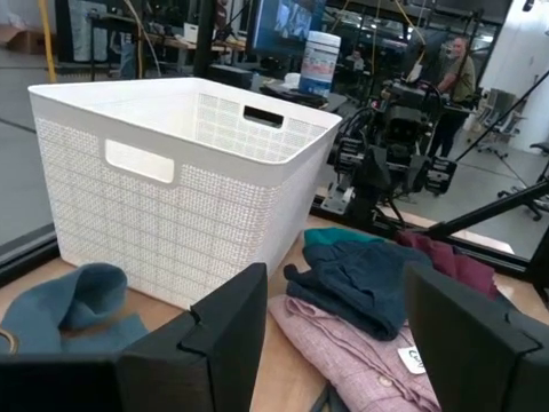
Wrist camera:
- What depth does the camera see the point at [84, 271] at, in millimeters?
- 389 millimeters.
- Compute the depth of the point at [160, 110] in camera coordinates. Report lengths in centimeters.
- 62.8 centimeters.
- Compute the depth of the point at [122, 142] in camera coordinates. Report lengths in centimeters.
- 37.8 centimeters.
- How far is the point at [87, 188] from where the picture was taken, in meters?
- 0.424 meters.
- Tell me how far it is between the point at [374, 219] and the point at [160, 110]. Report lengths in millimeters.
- 468 millimeters.
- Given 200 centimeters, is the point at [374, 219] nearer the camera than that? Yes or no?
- Yes.
